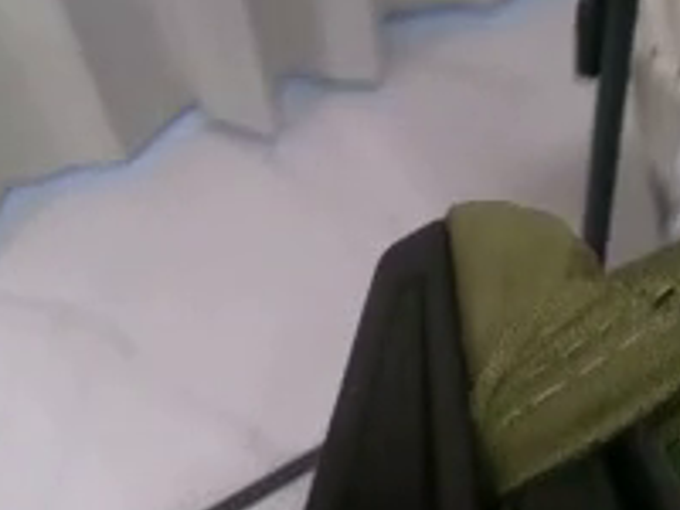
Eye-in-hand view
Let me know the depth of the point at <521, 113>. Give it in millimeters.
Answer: 1487 mm
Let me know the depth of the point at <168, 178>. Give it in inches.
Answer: 58.3 in
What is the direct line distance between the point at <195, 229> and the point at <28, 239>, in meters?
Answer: 0.221 m
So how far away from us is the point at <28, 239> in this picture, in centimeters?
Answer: 143.8 cm
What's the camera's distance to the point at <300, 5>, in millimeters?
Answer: 1443 mm
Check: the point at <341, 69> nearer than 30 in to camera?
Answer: no
